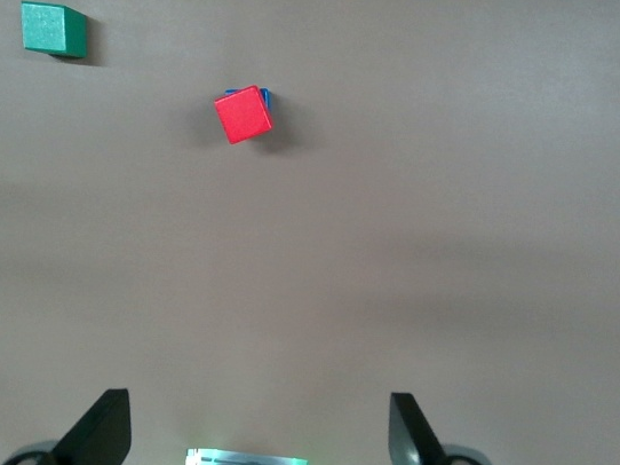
Operator: Which object, pixel (173, 323) or the red block seen at (243, 116), has more distance to the camera?
Robot: pixel (173, 323)
Operator: What depth does the camera see pixel (117, 96) at? (in millimetres) A rough figure will do. Digits only.
Robot: 556
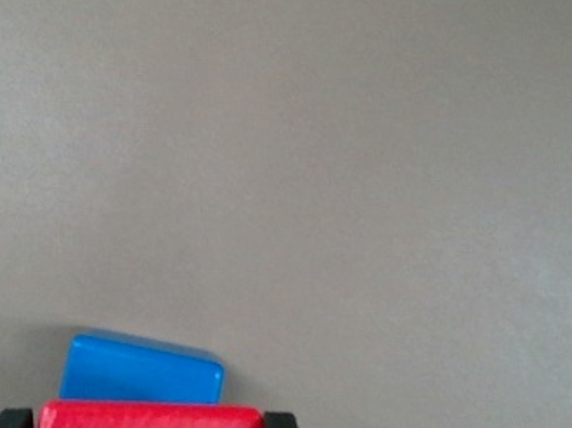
Operator: What depth does the camera see pixel (328, 359) at? (in millimetres) A rough figure will do. Digits only.
Robot: 269
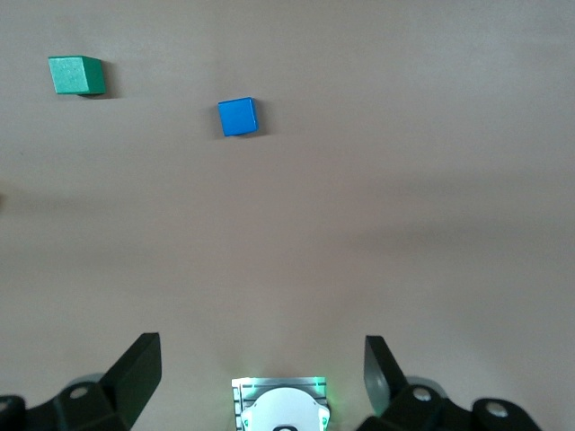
Operator: What depth does the camera see the green cube seen at (76, 74) at? (in millimetres) A rough figure will do. Digits only.
Robot: 489
